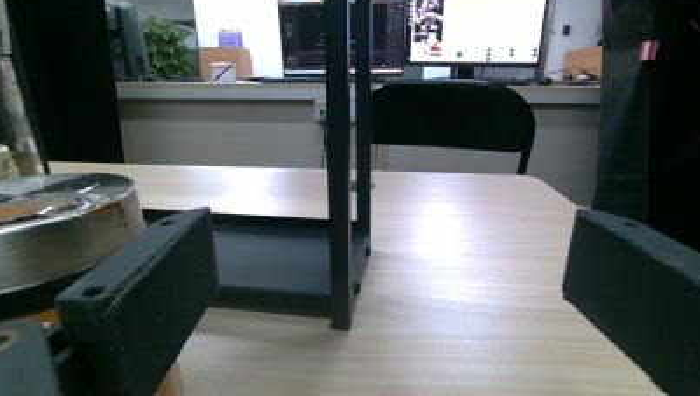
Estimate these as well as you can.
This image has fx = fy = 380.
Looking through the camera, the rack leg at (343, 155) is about 18cm away.
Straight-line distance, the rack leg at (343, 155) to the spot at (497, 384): 13cm.
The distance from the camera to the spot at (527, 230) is 39cm.
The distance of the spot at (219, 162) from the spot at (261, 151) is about 21cm.
